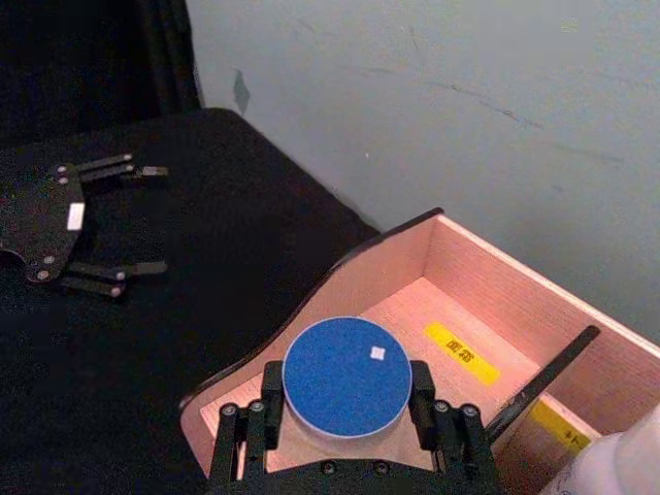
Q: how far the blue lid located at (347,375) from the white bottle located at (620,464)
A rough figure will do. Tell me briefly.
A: ~84 millimetres
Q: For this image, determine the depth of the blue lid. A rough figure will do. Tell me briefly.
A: Its depth is about 148 millimetres.
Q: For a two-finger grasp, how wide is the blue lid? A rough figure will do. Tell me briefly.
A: About 47 millimetres across.
